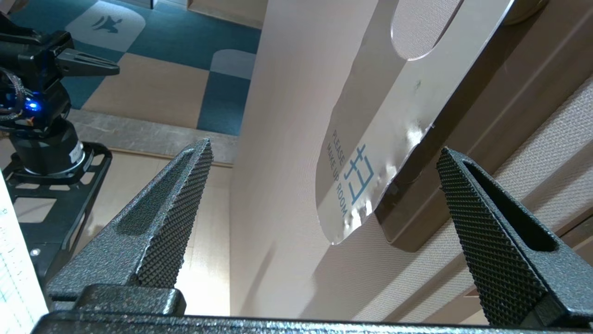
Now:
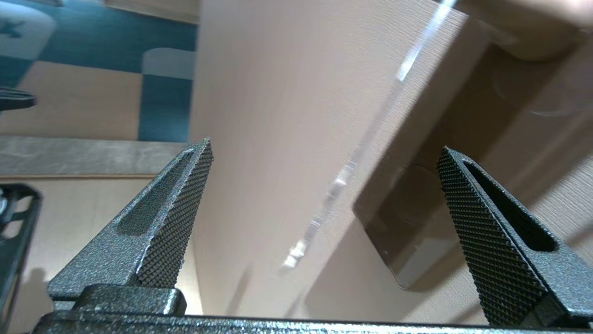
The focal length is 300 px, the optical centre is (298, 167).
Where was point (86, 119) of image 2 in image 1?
[157, 105]
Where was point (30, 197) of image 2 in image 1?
[103, 155]
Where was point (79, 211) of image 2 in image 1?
[139, 184]
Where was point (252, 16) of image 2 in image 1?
[307, 13]
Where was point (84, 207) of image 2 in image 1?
[144, 181]
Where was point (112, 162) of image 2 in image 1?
[172, 145]
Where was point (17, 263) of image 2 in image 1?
[86, 204]
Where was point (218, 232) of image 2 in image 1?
[253, 215]
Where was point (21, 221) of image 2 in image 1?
[94, 173]
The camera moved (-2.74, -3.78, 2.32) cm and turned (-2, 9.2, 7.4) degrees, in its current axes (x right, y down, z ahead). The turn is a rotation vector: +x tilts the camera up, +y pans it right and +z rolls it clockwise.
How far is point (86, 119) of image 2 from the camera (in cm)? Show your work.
In image 1: (157, 105)
Lens distortion: small
With the camera's turn undone = (157, 105) rotated by (2, -9.2, -7.4) degrees = (83, 111)
Shift in y = 111 − 119 = -8 px, too small to triangulate
Estimated depth ≈ 139.2 cm
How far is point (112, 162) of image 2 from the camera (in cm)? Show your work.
In image 1: (172, 145)
Lens distortion: small
With the camera's turn undone = (172, 145) rotated by (2, -9.2, -7.4) degrees = (108, 153)
Shift in y = 153 − 162 = -9 px, too small to triangulate
Estimated depth ≈ 122.5 cm
